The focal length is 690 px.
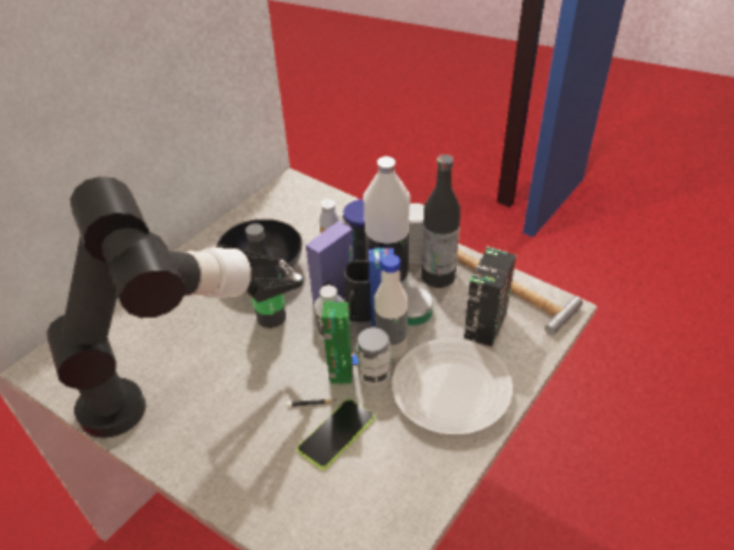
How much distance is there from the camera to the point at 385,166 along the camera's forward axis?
4.205ft

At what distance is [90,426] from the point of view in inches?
48.21

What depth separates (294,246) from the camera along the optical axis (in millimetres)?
1548

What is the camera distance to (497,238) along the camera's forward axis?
2.663 m

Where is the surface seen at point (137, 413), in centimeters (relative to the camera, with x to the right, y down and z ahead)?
(-39.7, 24.5, 125.2)

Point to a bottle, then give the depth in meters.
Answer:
(441, 229), 1.379 meters

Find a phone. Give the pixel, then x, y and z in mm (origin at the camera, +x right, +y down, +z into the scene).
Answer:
[336, 434], at (-52, 282, 1218)

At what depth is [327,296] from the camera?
1319 mm

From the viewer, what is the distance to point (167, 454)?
3.987ft

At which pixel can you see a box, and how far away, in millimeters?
(338,343), 1230 millimeters

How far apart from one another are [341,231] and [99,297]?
1.551 feet

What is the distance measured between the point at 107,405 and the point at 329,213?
1.896 feet

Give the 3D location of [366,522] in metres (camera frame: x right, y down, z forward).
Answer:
(0.000, 0.400, 1.102)

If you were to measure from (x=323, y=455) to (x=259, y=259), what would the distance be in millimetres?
357

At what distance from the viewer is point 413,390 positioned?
128.3 centimetres

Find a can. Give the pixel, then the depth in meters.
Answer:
[418, 306], 1.403 meters

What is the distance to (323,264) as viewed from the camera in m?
1.363
